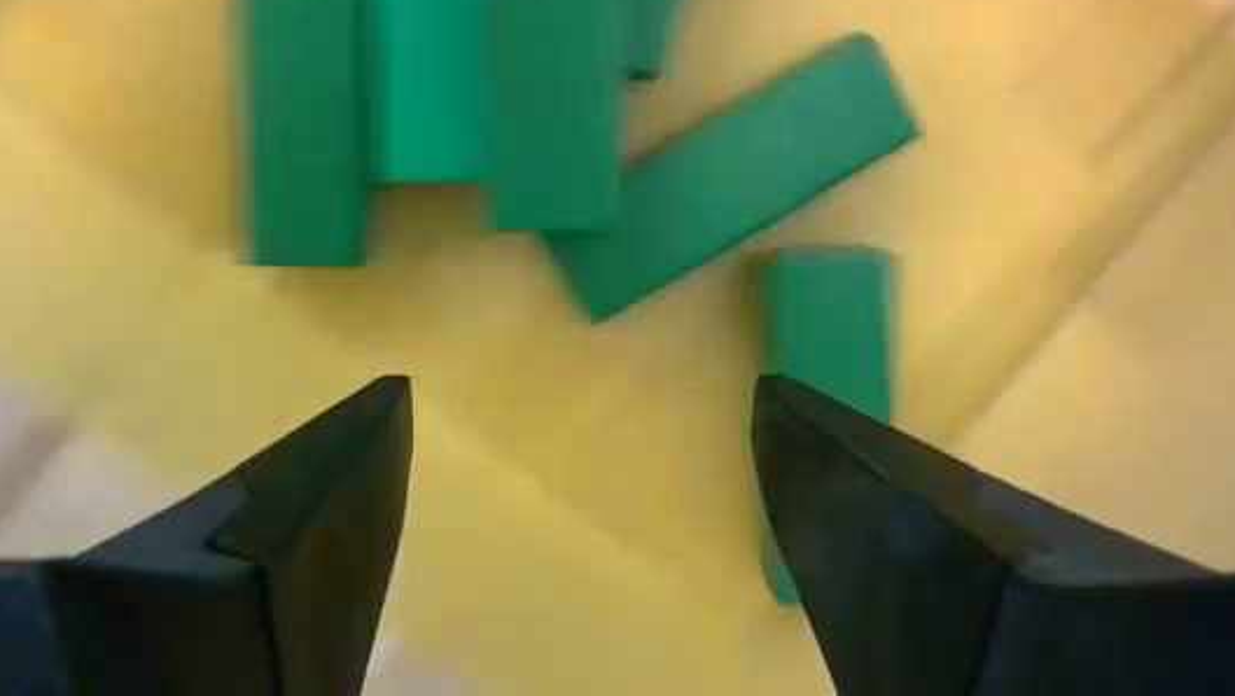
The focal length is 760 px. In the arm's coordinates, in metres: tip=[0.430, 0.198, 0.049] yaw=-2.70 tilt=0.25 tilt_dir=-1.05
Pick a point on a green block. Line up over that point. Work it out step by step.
Green block: pixel (808, 131)
Spot straight below the gripper: (574, 344)
Gap right in the picture: about 0.044 m
Gap up in the picture: about 0.043 m
Picture right, in the arm's axes = (cos(yaw), sin(yaw)) = (cos(-2.70), sin(-2.70)) = (-0.904, -0.427)
Picture up, in the arm's axes = (-sin(yaw), cos(yaw)) = (0.427, -0.904)
Move = gap right * picture right + gap up * picture up = 0.044 * (-0.904, -0.427) + 0.043 * (0.427, -0.904) = (-0.021, -0.058) m
New position = tip + move = (0.430, 0.198) + (-0.021, -0.058) = (0.409, 0.140) m
Length of the move = sqrt((-0.021)^2 + (-0.058)^2) = 0.062 m
Lined up already (within 0.02 m)? 0.062 >= 0.02, so no
